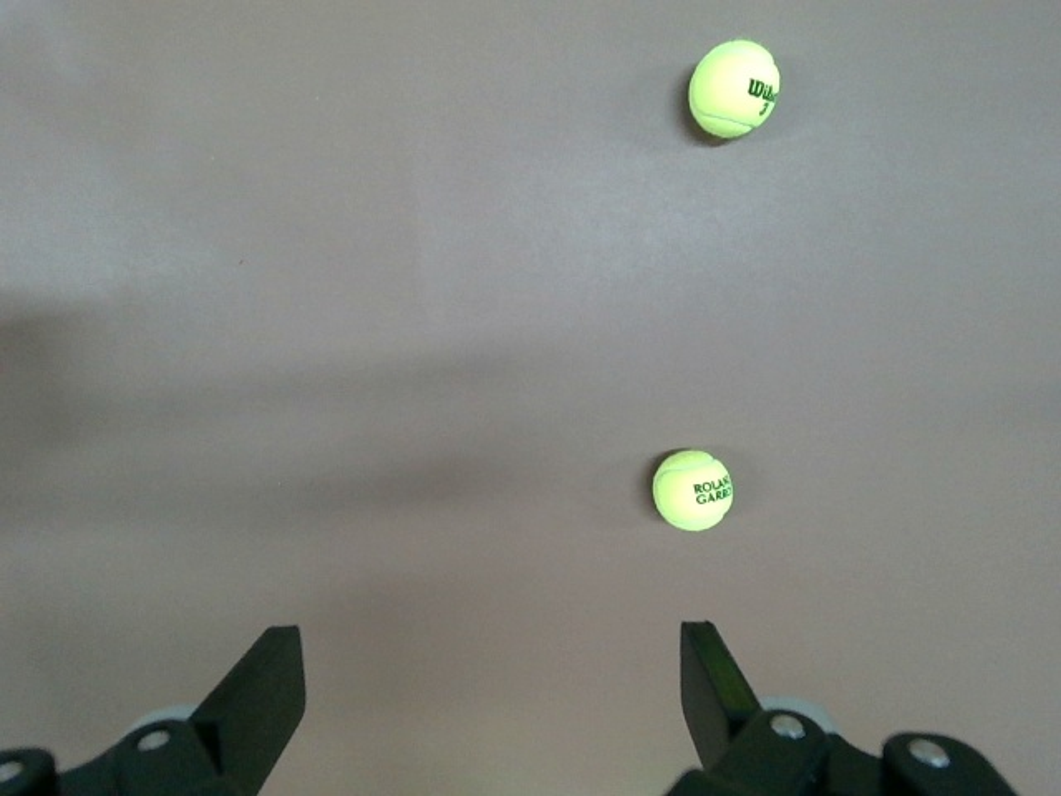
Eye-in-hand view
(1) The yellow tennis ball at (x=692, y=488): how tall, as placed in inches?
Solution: 2.5 inches.
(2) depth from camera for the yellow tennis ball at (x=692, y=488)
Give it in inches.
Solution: 20.6 inches.
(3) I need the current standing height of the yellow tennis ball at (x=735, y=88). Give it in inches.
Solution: 2.4 inches.
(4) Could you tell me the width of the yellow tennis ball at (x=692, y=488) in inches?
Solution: 2.4 inches.
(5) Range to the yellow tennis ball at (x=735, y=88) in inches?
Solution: 18.3 inches.
